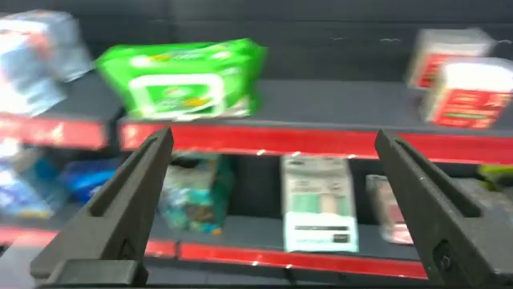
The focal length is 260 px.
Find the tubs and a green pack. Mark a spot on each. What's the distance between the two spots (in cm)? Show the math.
Tubs: pixel (460, 88), depth ≈ 32.8 cm
Green pack: pixel (184, 76), depth ≈ 34.7 cm
Offset in the image plane ≈ 35.0 cm
Depth offset = 34.7 - 32.8 = 1.9 cm
Distance = √(offset in the image plane² + depth offset²) = √(35.0² + 1.9²) = 35.1 cm
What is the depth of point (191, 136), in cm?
41.2
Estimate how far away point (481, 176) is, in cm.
78.4
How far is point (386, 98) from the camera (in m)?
0.432
